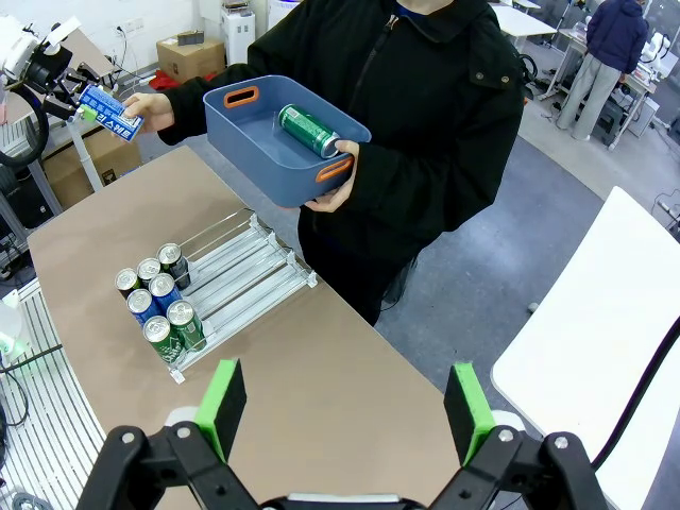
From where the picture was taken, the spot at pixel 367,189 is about 62.2 cm away.
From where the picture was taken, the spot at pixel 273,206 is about 216.8 cm away.
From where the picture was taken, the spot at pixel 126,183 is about 100.4 cm away.
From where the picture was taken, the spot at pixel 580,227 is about 237.5 cm away.
